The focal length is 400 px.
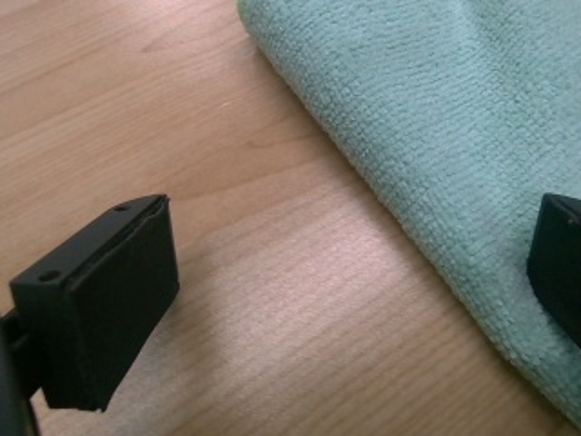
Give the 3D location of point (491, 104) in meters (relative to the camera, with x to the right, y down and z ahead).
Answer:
(0.054, -0.031, 0.102)

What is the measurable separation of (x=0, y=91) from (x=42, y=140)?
2.7 cm

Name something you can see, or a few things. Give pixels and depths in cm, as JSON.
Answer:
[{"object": "cloth", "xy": [507, 137], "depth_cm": 9.9}]

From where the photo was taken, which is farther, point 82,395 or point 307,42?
point 307,42

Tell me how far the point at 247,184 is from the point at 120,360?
57 millimetres

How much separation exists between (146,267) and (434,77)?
0.280 ft

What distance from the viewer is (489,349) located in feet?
0.293

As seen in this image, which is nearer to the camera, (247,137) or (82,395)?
(82,395)

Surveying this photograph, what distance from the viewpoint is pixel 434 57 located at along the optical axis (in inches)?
4.14

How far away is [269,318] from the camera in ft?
0.322

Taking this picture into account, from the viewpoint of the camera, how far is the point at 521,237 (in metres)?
0.087

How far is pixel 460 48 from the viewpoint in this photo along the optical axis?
0.108 meters

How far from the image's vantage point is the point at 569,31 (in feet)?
0.372

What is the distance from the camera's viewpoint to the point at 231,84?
13.0cm

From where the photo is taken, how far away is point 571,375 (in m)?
0.073

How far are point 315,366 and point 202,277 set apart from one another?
0.036 m

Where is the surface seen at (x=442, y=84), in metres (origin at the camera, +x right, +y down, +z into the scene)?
(0.041, -0.036, 0.102)

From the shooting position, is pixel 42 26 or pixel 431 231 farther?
pixel 42 26
